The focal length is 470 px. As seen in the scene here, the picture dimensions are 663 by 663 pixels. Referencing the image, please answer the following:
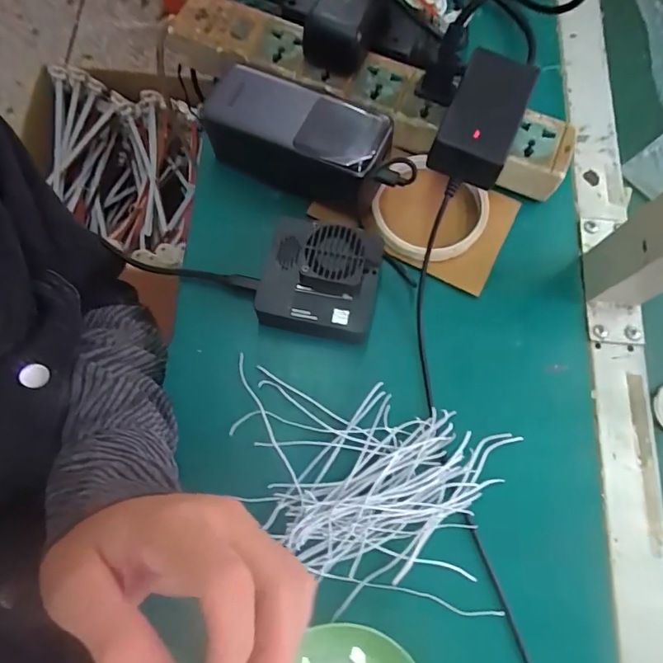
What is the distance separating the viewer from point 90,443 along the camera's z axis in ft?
0.850

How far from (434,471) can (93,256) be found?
0.922ft

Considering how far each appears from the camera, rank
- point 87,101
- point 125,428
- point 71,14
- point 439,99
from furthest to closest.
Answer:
point 71,14, point 87,101, point 439,99, point 125,428

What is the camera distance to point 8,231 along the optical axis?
0.791 feet

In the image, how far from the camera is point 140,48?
1.389 meters

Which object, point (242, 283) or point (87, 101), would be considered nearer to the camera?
point (242, 283)

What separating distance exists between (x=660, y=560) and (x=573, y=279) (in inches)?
7.79

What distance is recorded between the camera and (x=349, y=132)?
31.4 centimetres

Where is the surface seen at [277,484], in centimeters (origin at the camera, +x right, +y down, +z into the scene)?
(-3.5, 9.9, 30.4)

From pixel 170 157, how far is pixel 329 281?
3.095ft

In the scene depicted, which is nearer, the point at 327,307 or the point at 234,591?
the point at 234,591

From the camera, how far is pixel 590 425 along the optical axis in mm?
326

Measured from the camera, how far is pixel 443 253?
347 mm

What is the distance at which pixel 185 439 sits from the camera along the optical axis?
0.322 metres

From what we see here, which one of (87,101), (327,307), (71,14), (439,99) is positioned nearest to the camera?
(327,307)

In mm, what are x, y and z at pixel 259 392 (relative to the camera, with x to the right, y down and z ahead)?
(-49, 41, 321)

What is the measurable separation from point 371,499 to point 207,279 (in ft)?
0.611

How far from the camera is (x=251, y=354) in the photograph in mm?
332

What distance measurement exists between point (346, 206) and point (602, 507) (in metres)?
0.274

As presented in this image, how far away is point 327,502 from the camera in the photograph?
0.295 meters

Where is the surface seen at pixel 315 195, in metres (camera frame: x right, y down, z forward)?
(-0.012, -0.102, 0.355)

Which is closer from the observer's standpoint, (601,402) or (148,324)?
(601,402)

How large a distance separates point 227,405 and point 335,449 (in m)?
0.080
